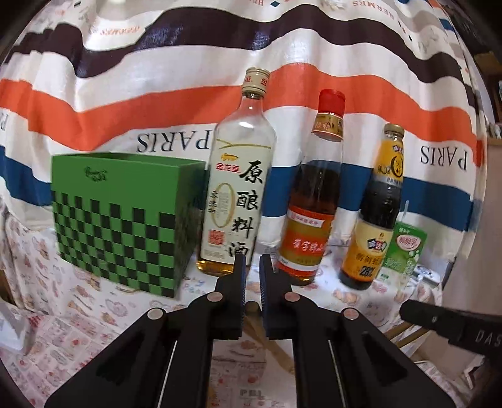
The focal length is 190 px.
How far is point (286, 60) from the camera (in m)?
0.195
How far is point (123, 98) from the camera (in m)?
0.178
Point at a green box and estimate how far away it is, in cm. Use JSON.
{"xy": [125, 219], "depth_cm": 14.5}
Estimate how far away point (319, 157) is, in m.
0.214
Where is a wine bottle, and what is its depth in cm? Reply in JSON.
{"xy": [238, 175], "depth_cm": 19.6}
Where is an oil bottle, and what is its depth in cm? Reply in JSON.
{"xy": [313, 201], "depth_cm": 21.5}
